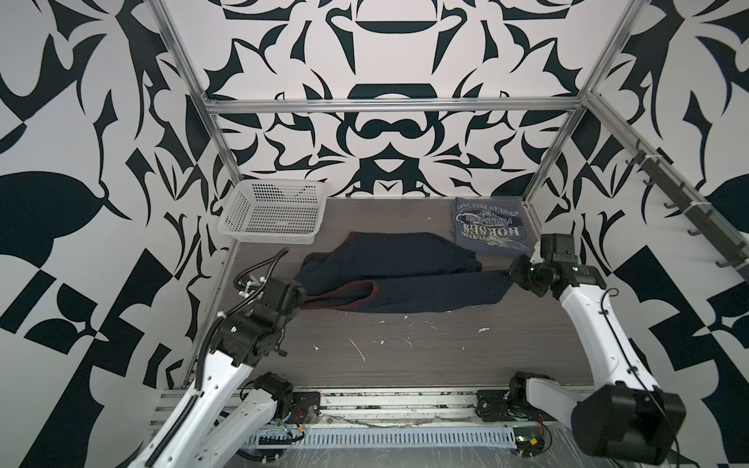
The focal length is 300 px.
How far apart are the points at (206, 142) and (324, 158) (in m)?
0.40
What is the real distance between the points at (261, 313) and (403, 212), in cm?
88.0
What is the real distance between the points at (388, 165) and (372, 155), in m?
0.08
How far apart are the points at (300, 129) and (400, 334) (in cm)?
77.6
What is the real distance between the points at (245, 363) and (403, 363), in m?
0.49
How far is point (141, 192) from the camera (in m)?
0.72
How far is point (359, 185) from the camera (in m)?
1.24
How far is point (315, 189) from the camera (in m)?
1.15
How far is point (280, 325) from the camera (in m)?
0.55
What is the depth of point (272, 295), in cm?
53.8
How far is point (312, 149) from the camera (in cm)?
110.4
